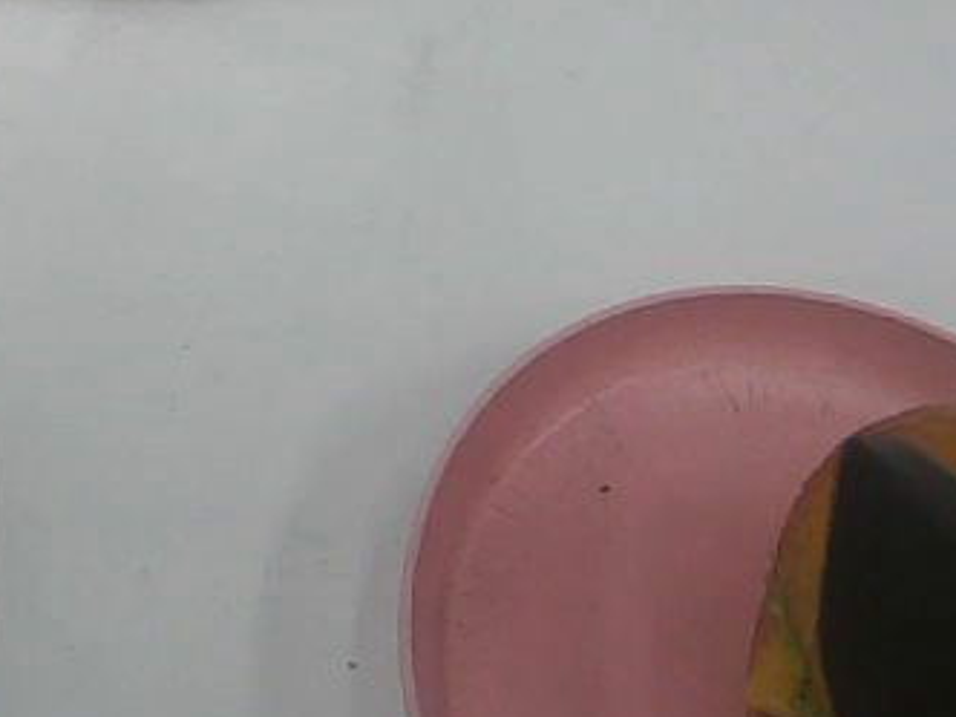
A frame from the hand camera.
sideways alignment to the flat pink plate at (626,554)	0.06 m right.
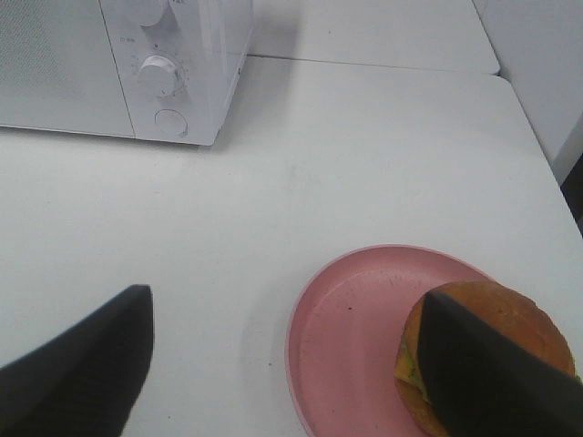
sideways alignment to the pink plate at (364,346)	0.06 m right.
